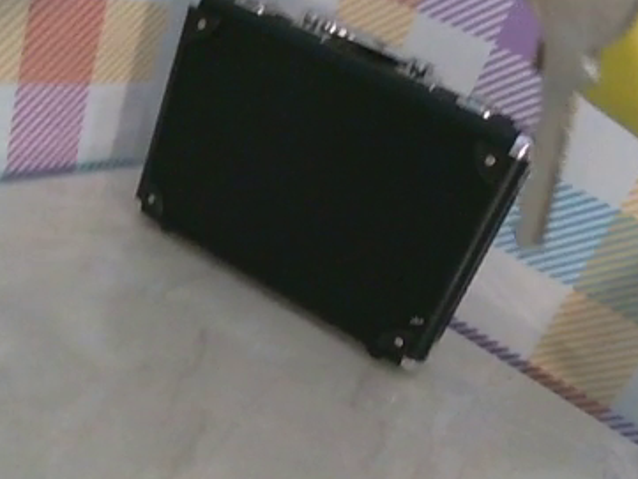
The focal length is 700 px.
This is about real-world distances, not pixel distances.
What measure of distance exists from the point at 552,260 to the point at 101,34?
19.48 inches

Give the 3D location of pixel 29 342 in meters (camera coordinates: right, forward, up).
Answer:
(-0.187, 0.437, -0.066)

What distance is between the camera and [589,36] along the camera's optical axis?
70 mm

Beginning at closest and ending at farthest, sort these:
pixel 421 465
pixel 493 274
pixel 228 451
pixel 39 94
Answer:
pixel 228 451
pixel 421 465
pixel 39 94
pixel 493 274

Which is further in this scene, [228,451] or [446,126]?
[446,126]

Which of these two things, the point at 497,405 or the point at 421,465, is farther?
the point at 497,405

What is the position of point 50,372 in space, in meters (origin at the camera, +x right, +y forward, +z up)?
(-0.166, 0.419, -0.082)

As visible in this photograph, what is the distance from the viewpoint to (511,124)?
1.638ft

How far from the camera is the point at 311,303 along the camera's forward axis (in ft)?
1.900

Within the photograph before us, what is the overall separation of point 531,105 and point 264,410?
404 mm

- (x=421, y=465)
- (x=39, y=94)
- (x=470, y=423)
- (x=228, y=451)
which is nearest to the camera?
(x=228, y=451)

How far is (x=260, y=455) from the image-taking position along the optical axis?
421mm

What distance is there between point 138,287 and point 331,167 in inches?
7.01

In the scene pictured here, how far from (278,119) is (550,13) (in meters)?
0.486

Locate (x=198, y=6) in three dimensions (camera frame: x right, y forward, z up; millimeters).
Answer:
(-97, 562, 186)

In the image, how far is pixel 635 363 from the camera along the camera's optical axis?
0.666 m

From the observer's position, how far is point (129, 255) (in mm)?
584

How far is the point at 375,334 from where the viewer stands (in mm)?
562

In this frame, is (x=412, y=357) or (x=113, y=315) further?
(x=412, y=357)

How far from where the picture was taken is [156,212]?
625 mm

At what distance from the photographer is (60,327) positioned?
0.462 metres

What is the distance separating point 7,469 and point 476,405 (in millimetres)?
367

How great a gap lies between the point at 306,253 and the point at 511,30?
30.4 cm
